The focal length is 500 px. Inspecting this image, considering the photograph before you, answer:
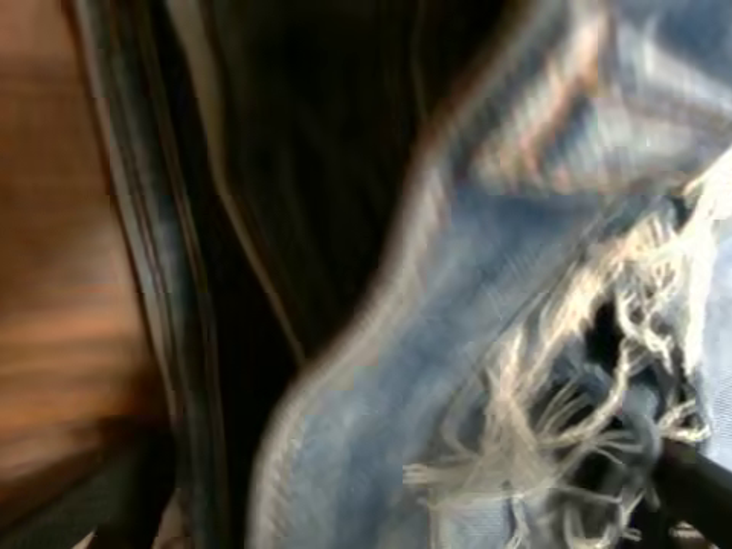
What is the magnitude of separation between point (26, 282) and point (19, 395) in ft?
0.064

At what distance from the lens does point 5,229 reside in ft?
0.271

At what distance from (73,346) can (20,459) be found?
0.021 meters

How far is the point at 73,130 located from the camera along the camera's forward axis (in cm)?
8.4

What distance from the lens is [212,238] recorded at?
9.3 centimetres

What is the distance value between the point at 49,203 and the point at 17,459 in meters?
0.045

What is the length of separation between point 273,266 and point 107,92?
0.040 metres

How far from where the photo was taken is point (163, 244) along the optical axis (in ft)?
0.300

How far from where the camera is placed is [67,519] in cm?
7.0

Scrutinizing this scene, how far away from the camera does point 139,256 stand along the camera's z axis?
3.59 inches

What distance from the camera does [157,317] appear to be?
94 millimetres

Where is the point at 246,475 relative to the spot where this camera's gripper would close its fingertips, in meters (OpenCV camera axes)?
(-0.031, 0.007, 0.009)

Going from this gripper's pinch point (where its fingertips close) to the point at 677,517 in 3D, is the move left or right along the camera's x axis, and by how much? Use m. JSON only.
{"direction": "right", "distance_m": 0.045}

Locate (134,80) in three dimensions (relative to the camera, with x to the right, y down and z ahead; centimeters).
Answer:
(-3.8, -3.2, 8.4)

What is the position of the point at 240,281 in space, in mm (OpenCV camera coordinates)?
(-24, 1, 96)

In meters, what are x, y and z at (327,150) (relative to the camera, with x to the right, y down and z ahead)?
(-0.007, -0.024, 0.095)

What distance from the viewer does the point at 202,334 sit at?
0.315 ft

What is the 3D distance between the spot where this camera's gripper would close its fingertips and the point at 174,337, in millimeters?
47

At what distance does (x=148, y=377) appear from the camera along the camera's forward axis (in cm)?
9.6

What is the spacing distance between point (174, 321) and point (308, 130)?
4.3 cm

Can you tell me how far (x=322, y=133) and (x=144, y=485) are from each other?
0.232ft
